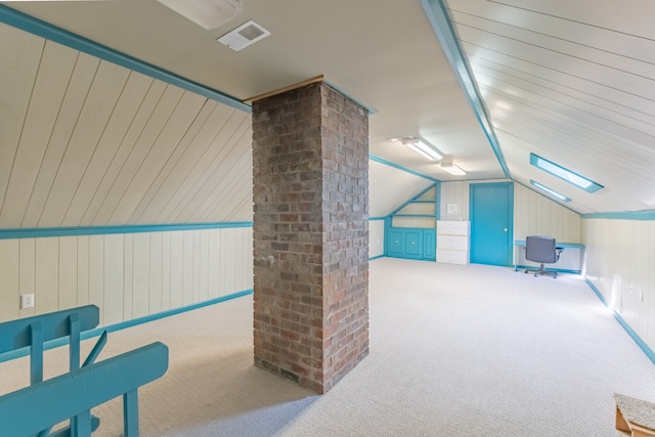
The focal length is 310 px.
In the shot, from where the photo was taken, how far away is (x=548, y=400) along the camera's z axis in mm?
2082

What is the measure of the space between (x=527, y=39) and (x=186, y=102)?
2.13 m

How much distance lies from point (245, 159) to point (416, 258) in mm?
6096

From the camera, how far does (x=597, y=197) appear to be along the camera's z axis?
3.71 metres

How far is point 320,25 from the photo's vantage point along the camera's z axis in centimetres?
149

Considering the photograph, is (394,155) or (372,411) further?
(394,155)

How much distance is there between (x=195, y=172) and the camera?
10.1 ft

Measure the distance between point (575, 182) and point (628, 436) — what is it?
10.4 feet

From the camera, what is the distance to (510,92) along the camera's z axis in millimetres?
2021

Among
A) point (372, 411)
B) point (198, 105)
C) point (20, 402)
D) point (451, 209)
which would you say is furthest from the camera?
point (451, 209)

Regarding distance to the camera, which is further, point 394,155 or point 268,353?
point 394,155

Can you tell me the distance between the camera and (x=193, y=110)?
2.38 meters

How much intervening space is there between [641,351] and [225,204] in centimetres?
453

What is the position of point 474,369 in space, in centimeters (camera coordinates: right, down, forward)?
(119, 123, 249)

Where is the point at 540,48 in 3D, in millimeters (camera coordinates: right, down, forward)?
(918, -731, 1324)

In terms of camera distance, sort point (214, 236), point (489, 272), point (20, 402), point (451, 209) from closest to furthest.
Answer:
point (20, 402) < point (214, 236) < point (489, 272) < point (451, 209)

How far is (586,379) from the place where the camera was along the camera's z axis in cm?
235

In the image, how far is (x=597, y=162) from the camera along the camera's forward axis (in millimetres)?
2430

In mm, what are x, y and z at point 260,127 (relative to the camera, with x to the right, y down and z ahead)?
(-540, -734, 2480)

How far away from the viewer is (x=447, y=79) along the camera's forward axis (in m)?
2.07

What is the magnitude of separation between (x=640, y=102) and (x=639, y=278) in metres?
2.60

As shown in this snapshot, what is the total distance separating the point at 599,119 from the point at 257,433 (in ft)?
8.51

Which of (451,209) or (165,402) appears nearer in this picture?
(165,402)
